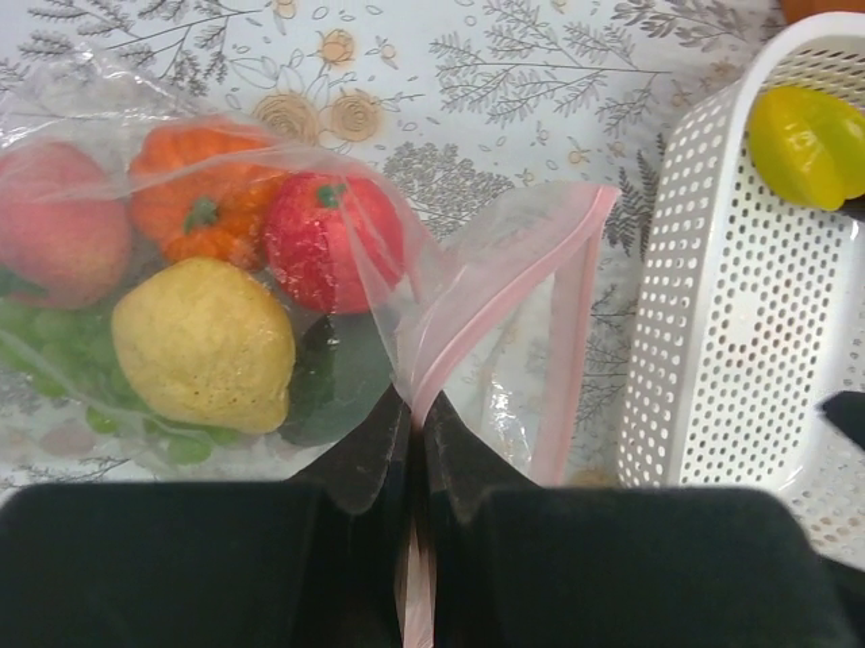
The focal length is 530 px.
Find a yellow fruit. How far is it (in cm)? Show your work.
Pixel: (203, 336)
Edges: (112, 324), (294, 357)
Size in pixels = √((294 − 112)² + (357 − 324)²) = 185 px
Actual size ≈ 7.7 cm
Distance = focal length × actual size ÷ size in pixels = 530 × 7.7 ÷ 185 = 22.1 cm
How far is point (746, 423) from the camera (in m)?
0.419
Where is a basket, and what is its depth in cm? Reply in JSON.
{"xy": [749, 336], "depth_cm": 40.5}
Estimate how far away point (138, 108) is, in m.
0.282
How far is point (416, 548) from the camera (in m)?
0.117
